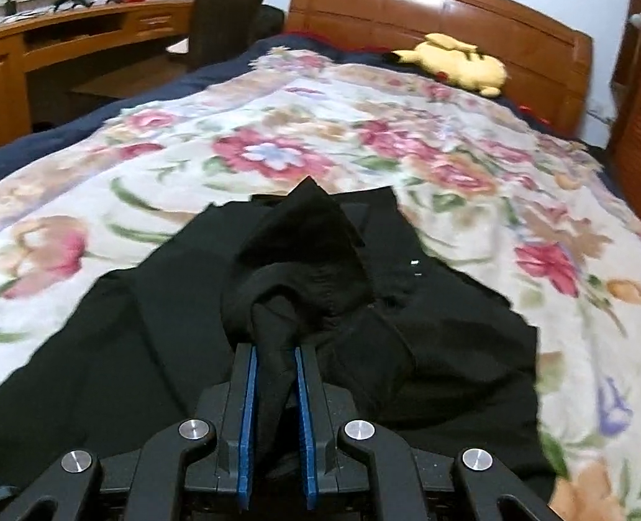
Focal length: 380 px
<question>Distance from camera to the surface at (579, 310): does it exceed 80 centimetres?</question>
<answer>Nope</answer>
<question>Distance from camera to the surface at (122, 214): does it exceed 20 centimetres?</question>
<answer>Yep</answer>
<question>Distance from camera to the surface at (39, 140): does it exceed 100 centimetres?</question>
<answer>Nope</answer>
<question>Distance from camera to the surface at (520, 130): does it exceed 200 centimetres?</question>
<answer>Nope</answer>
<question>Distance from camera to the surface at (194, 35): does it exceed 60 centimetres?</question>
<answer>Yep</answer>
